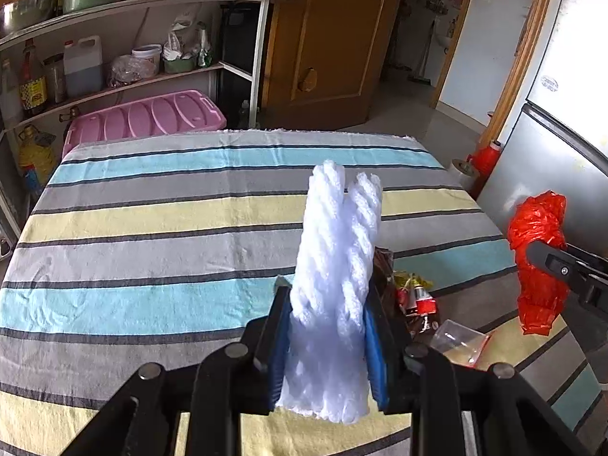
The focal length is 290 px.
Prompt: If you stood where the camera is, facing the same way, which way, left or right, would you turn your head to look straight at the striped cloth located at x=152, y=247?
Response: left

Prompt: If this picture were projected onto a screen, which side would the striped cloth located at x=152, y=247 be on for the audience in front: right or left?
Response: left

